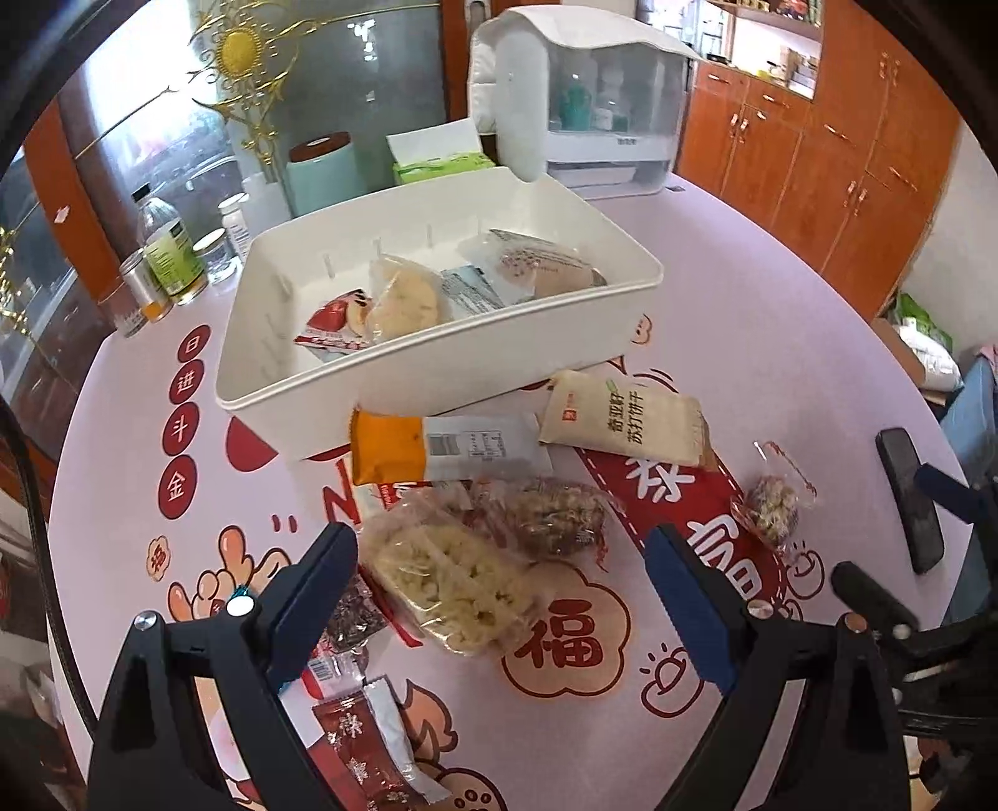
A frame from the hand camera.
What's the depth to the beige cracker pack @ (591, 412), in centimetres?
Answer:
Relative to the camera, the beige cracker pack @ (591, 412) sits at a depth of 26.0cm.
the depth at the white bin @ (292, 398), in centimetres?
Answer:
Looking through the camera, the white bin @ (292, 398) is about 20.1cm away.
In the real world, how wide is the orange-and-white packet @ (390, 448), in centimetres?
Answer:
The span of the orange-and-white packet @ (390, 448) from edge to edge is 3.9cm.
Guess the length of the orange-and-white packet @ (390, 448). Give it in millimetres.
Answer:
The true length of the orange-and-white packet @ (390, 448), not its pixel size, is 119mm.
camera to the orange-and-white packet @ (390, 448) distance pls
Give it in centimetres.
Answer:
From the lens, the orange-and-white packet @ (390, 448) is about 21.6cm away.
